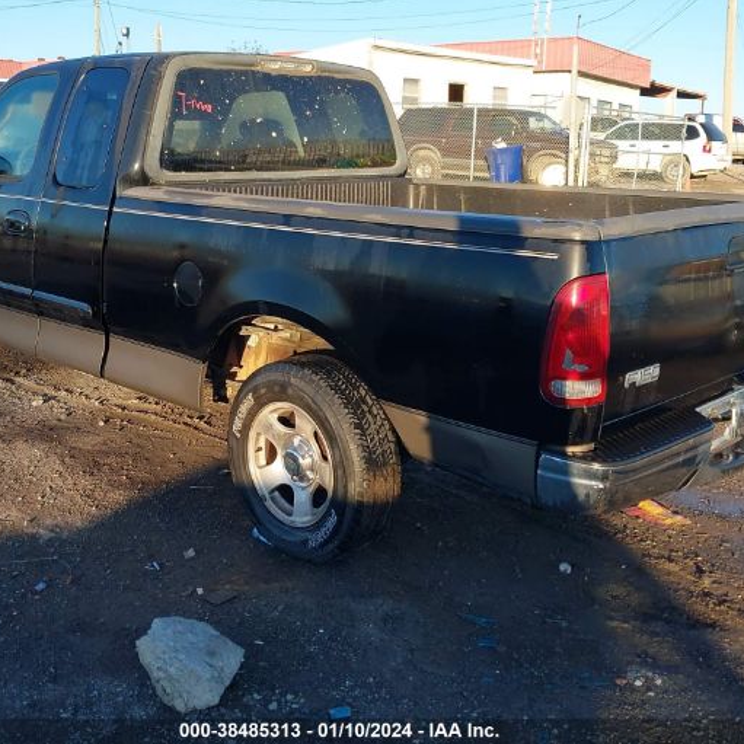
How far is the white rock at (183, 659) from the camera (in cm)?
285.9
